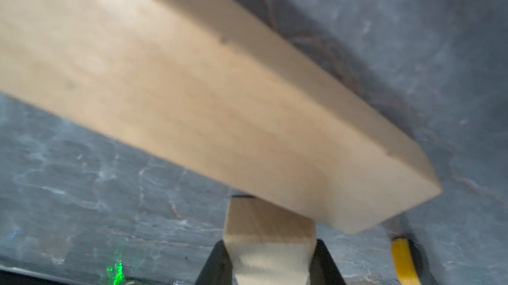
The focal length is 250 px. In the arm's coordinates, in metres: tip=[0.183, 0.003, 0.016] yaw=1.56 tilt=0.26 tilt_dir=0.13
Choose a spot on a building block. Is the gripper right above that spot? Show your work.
Building block: pixel (270, 273)
Going straight down, the gripper lands at: (272, 261)
Gap right in the image ≈ -0.001 m
Gap up in the image ≈ -0.003 m
Image right, in the arm's axes = (cos(yaw), sin(yaw)) = (cos(1.56), sin(1.56)) = (0.011, 1.000)
Image up, in the arm's axes = (-sin(yaw), cos(yaw)) = (-1.000, 0.011)
Move = gap right × image right + gap up × image up = -0.001 × (0.011, 1.000) + (-0.003) × (-1.000, 0.011) = (0.003, -0.001) m
New position = tip + move = (0.183, 0.003) + (0.003, -0.001) = (0.186, 0.002) m
Distance to move = √(0.003² + (-0.001)²) = 0.003 m
Lined up (within 0.02 m)? 0.003 < 0.02, so yes
